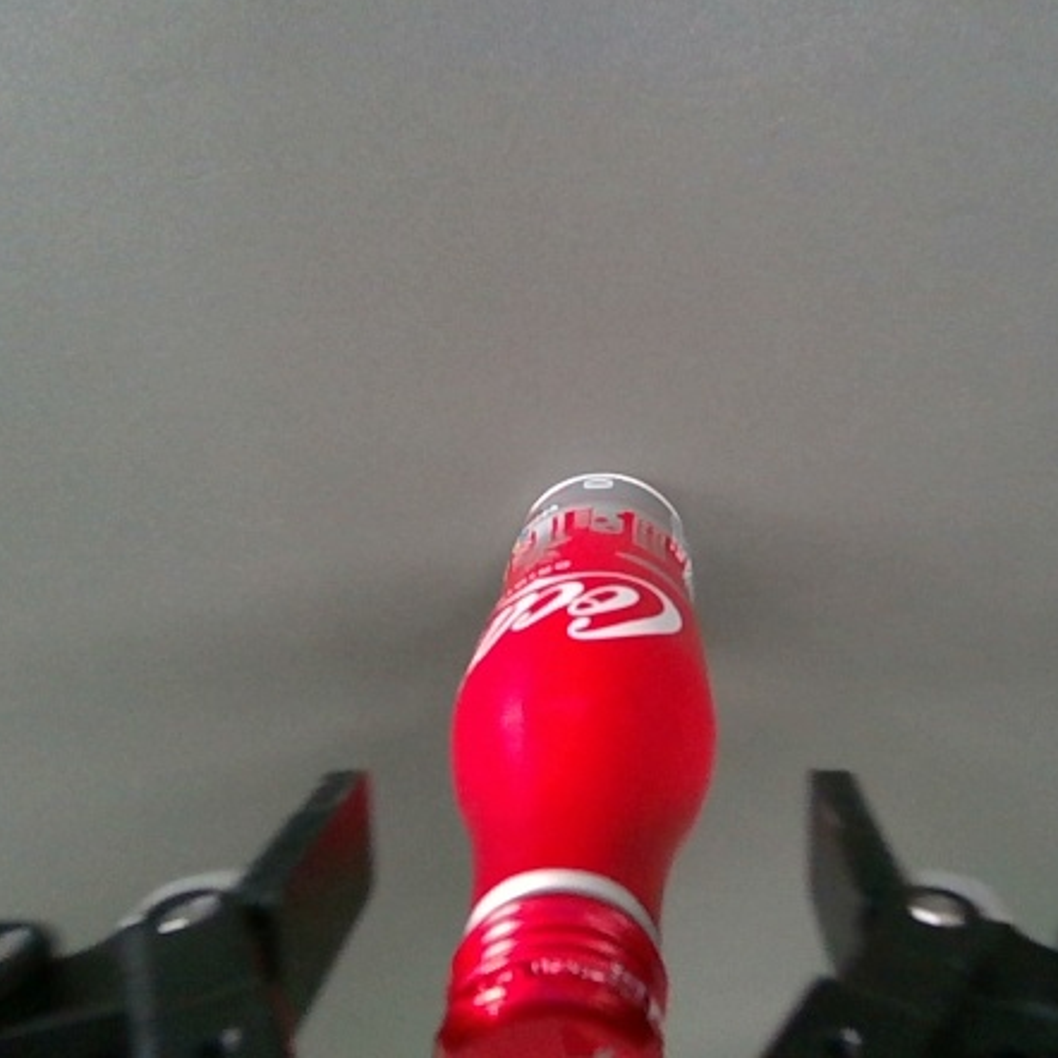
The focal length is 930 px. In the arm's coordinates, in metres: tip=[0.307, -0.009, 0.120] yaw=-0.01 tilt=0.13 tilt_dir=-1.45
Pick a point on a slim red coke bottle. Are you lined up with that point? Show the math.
Slim red coke bottle: at (585, 716)
Where the gripper would land: (578, 801)
Gap right in the image ~ 0.002 m
Gap up in the image ~ 0.013 m
Image right, in the arm's axes = (cos(yaw), sin(yaw)) = (cos(-0.01), sin(-0.01)) = (1.000, -0.010)
Image up, in the arm's axes = (-sin(yaw), cos(yaw)) = (0.010, 1.000)
Move = gap right * image right + gap up * image up = 0.002 * (1.000, -0.010) + 0.013 * (0.010, 1.000) = (0.002, 0.013) m
New position = tip + move = (0.307, -0.009) + (0.002, 0.013) = (0.309, 0.004) m
Length of the move = sqrt(0.002**2 + 0.013**2) = 0.013 m
Lined up (within 0.02 m)? 0.013 < 0.02, so yes
